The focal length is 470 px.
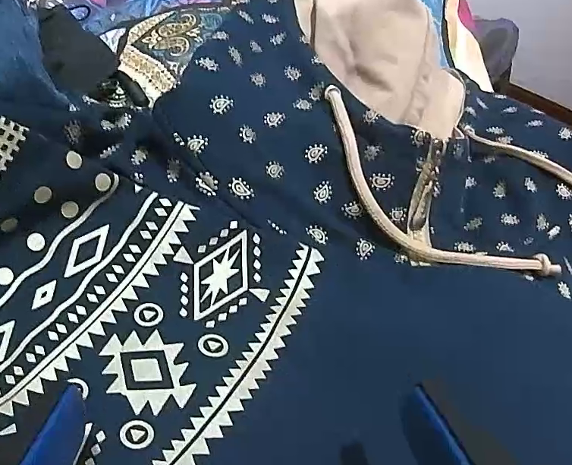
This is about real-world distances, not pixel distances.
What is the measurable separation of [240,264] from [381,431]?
3.71 inches

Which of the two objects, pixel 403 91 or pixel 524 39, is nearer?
pixel 403 91

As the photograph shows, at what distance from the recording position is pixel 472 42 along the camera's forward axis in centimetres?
70.0

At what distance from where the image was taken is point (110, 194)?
193 mm

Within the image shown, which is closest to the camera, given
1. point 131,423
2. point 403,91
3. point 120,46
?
point 131,423

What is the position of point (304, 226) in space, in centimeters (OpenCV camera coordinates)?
(0.9, -0.3, 22.8)

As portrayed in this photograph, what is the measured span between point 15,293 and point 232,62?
157mm

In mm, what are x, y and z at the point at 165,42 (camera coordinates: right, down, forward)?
(-78, -128, 288)

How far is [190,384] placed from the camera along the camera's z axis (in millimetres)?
162

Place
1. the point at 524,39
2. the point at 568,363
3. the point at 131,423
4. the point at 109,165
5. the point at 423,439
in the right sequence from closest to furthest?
1. the point at 423,439
2. the point at 131,423
3. the point at 568,363
4. the point at 109,165
5. the point at 524,39

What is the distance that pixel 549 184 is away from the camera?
252 mm

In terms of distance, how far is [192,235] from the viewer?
20.1 cm

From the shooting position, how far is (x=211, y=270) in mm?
201

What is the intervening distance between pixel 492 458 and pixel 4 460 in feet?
0.31

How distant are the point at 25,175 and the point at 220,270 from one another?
92mm

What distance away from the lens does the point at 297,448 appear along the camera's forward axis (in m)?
0.15

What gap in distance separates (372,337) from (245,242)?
0.229 feet

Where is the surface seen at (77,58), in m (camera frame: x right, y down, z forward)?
(-0.125, -0.110, 0.253)

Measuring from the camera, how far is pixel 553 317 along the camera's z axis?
20.1 centimetres

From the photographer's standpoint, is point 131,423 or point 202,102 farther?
point 202,102

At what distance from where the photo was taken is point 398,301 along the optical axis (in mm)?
207

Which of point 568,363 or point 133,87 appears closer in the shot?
point 568,363

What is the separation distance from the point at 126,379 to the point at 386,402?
0.10 m
